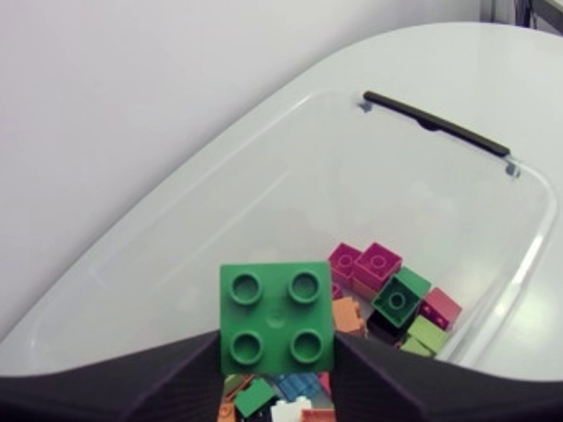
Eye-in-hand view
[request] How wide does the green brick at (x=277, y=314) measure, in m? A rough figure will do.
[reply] About 0.03 m.
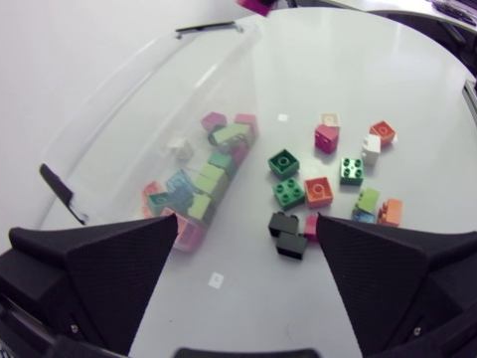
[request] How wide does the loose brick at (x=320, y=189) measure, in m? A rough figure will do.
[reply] About 0.03 m.
